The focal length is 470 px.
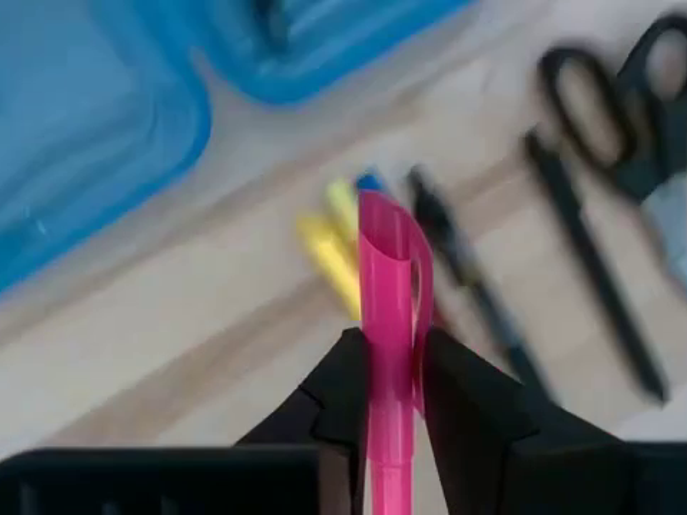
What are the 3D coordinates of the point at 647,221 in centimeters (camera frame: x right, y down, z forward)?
(14.3, -1.7, 21.6)

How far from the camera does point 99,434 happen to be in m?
0.205

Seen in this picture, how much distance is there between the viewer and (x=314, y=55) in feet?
0.630

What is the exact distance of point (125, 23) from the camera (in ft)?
0.590

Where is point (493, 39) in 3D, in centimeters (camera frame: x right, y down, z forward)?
(6.5, -9.5, 20.1)

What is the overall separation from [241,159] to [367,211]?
0.111 metres

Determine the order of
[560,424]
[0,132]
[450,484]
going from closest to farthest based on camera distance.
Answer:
[560,424]
[450,484]
[0,132]

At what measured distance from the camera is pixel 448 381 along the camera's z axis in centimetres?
8.0

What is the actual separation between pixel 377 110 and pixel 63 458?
0.185 meters

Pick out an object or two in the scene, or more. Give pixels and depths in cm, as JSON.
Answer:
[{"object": "slim pink marker", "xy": [384, 309], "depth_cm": 10.3}]

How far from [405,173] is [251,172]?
0.218 feet

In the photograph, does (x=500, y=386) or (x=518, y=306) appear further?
(x=518, y=306)

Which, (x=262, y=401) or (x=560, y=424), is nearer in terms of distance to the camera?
(x=560, y=424)

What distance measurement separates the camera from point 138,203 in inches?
7.56

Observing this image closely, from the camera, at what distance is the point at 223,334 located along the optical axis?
0.675ft

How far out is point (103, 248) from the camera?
19.8 cm

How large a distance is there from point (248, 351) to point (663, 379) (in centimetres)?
19.8

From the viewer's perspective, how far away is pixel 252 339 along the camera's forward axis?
8.15 inches
